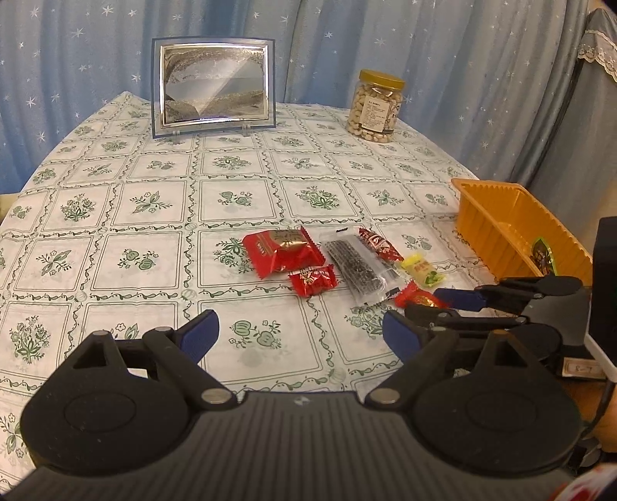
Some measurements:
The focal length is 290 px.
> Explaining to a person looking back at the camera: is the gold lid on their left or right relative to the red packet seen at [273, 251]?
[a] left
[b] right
[a] left
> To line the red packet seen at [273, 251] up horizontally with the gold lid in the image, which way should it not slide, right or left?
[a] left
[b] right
[a] left
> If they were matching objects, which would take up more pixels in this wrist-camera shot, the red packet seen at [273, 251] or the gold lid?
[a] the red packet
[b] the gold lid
[a] the red packet
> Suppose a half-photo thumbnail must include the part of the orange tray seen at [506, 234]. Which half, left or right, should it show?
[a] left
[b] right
[b] right
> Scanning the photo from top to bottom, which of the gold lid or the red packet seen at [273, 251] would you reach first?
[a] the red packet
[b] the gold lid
[b] the gold lid
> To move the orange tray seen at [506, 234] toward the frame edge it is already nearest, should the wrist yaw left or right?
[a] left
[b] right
[a] left
